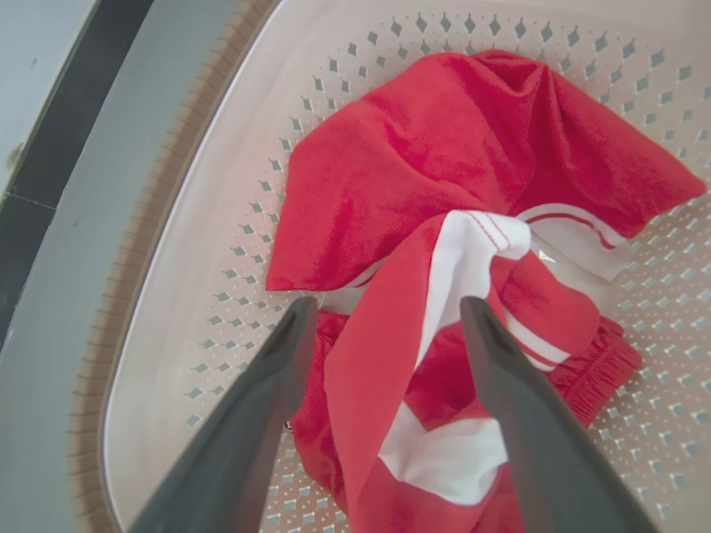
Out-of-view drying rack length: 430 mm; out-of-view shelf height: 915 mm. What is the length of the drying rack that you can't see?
The drying rack is 430 mm long.
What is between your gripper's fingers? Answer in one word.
Fabric
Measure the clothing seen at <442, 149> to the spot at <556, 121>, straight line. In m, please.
0.057
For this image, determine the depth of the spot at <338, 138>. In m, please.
0.167
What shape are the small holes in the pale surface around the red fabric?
The small holes are diamond-shaped.
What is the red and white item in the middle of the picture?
A piece of red and white clothing
